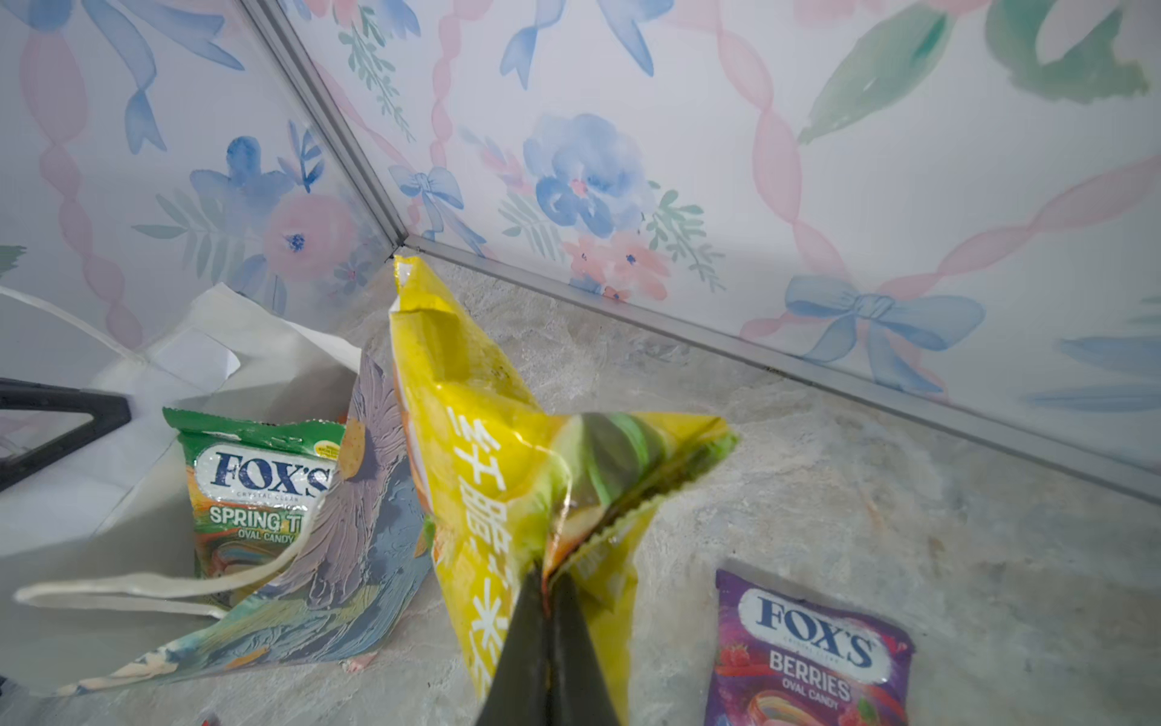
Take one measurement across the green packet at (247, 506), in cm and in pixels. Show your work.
Real span ≈ 9.2 cm
Edges: (242, 568), (254, 421)
Apparent span = sqrt((254 - 242)^2 + (568 - 421)^2) = 147 px
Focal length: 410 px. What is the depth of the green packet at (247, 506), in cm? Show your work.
Depth = focal length * real span / apparent span = 410 * 9.2 / 147 = 25.7 cm
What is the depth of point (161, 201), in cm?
47.1
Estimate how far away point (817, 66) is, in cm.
27.2
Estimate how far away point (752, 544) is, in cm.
36.1
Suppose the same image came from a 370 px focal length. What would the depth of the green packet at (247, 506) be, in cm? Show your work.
Depth = focal length * real span / apparent span = 370 * 9.2 / 147 = 23.2 cm
